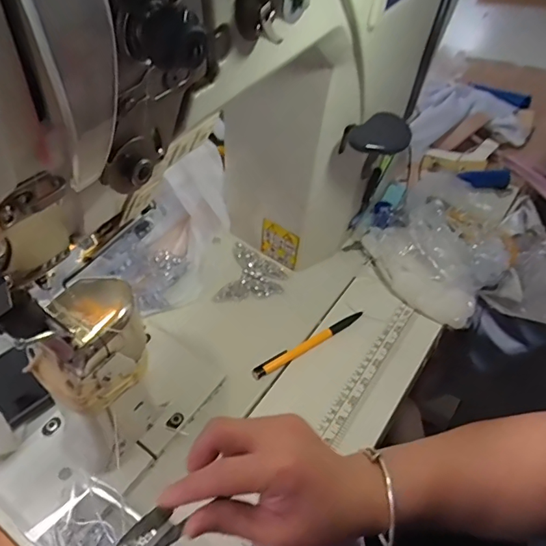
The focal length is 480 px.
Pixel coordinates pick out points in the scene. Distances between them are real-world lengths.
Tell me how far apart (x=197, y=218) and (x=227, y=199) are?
4.8cm

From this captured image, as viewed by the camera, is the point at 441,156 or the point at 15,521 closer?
the point at 15,521

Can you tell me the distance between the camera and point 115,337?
1.040ft

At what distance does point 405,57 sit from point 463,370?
413mm

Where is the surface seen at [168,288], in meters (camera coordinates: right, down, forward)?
(-0.116, 0.017, 0.533)

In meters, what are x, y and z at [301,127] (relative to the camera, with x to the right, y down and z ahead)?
(0.025, -0.129, 0.427)

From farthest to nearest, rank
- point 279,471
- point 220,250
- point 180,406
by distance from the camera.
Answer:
point 220,250
point 180,406
point 279,471

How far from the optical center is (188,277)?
54.7 centimetres

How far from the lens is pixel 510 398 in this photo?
69.8cm

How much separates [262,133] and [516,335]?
407mm

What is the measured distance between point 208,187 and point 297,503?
1.077 ft

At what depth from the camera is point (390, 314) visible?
0.537 meters

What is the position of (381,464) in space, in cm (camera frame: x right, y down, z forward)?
(7.5, 13.2, 33.1)

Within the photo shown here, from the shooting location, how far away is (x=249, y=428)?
0.304 meters

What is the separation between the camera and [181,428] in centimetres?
44.9

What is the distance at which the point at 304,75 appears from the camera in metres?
0.388

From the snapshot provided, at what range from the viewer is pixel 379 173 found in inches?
21.84

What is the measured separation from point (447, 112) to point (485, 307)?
0.333m

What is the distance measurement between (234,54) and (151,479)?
13.85 inches

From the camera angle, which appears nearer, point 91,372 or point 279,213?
point 91,372

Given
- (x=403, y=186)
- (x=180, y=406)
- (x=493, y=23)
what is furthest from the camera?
(x=493, y=23)

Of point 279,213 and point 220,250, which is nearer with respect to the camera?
point 279,213

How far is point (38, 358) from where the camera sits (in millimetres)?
324
